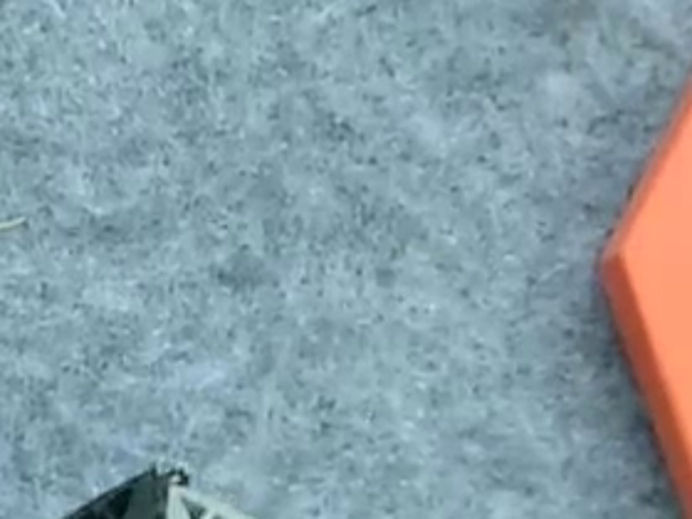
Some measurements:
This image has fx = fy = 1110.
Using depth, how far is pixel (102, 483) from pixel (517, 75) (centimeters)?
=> Roughly 6.9 centimeters.
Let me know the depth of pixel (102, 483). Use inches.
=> Roughly 5.1 inches from the viewpoint.
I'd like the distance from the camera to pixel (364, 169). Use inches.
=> That's 5.4 inches.
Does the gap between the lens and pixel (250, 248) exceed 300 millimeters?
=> No.
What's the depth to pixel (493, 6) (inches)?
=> Maybe 5.5 inches.
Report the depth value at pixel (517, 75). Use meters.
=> Maybe 0.138 meters.
